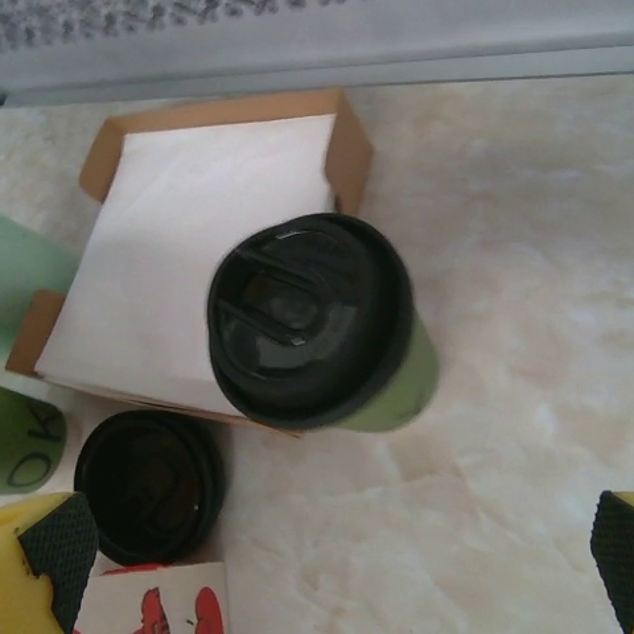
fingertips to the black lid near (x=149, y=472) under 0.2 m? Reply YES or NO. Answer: NO.
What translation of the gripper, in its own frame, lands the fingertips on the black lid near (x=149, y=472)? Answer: Left by 0.117 m, down by 0.146 m, forward by 0.176 m.
